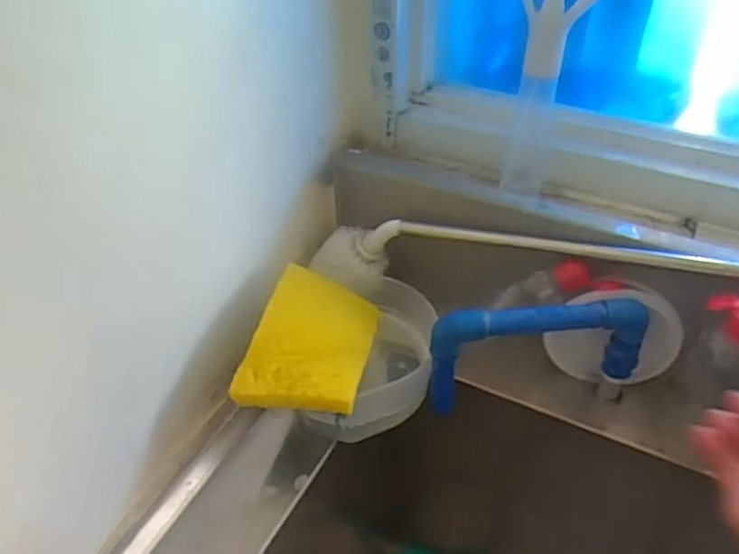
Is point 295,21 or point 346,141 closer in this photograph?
point 295,21

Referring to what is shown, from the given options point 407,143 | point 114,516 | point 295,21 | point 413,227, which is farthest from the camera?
point 407,143

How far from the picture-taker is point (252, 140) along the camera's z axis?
54.2 cm

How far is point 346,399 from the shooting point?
49.0 cm

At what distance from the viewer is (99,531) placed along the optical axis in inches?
18.44

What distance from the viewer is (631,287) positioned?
0.55m

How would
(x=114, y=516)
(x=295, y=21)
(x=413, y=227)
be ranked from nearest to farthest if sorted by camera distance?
(x=114, y=516)
(x=295, y=21)
(x=413, y=227)

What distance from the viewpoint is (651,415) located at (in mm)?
604

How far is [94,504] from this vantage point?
463mm

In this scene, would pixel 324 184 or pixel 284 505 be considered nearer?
pixel 284 505

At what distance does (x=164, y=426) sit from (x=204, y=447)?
1.81 inches

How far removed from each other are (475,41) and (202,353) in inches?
19.35

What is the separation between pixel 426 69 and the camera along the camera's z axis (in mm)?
676

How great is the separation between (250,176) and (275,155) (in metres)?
0.04

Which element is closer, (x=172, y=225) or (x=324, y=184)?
(x=172, y=225)

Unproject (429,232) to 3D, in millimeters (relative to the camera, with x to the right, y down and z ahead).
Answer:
(57, -43, 610)

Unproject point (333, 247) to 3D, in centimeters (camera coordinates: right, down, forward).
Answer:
(-3.6, -2.9, 64.1)

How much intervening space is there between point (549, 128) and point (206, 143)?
0.995ft

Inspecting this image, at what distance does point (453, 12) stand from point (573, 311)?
0.41 m

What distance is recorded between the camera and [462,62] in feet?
2.53

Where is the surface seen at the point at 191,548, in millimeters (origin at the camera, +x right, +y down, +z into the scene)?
(-136, 208, 488)

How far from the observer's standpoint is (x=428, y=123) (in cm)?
66.4

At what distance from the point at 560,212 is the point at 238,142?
284mm
